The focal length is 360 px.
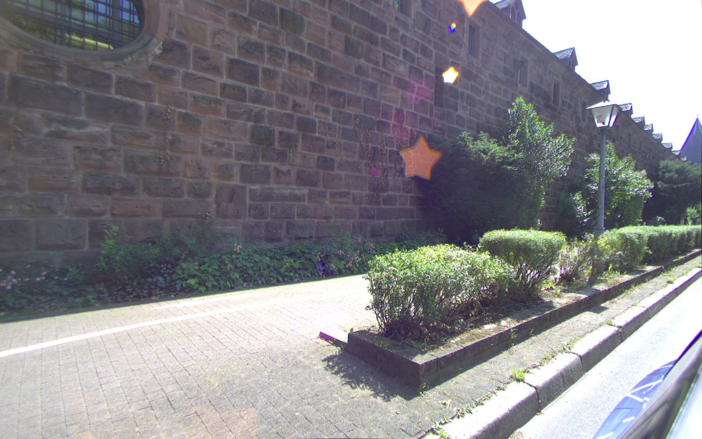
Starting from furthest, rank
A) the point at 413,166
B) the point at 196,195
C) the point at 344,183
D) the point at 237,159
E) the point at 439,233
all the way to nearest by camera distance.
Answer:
the point at 413,166, the point at 439,233, the point at 344,183, the point at 237,159, the point at 196,195

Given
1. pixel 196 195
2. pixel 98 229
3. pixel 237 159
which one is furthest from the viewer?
pixel 237 159

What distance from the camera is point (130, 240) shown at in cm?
616

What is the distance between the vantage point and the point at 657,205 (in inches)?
1314

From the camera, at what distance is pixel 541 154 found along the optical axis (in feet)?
38.4

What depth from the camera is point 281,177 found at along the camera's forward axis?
8064 mm

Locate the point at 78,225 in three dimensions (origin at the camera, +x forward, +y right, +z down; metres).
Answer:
(5.71, -4.22, 0.16)

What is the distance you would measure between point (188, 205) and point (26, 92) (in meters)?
2.74

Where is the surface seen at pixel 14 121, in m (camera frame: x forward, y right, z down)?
(5.16, -4.72, -1.29)

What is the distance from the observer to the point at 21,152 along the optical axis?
17.2ft

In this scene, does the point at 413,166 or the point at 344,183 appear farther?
the point at 413,166

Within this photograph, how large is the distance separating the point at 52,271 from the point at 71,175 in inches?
56.3

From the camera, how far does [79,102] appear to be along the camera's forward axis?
567 cm

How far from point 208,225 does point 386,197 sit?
5.11 meters

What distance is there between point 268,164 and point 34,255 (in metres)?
4.19

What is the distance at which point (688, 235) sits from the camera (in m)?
11.8

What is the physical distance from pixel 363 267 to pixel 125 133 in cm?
497

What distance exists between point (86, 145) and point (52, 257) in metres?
1.73

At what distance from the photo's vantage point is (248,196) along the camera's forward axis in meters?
7.61

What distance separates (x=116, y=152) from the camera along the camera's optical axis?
6014 millimetres

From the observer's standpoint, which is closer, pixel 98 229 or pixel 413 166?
pixel 98 229

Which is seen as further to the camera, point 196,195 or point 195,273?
point 196,195

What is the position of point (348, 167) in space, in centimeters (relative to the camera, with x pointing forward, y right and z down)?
(941, 7, -119)
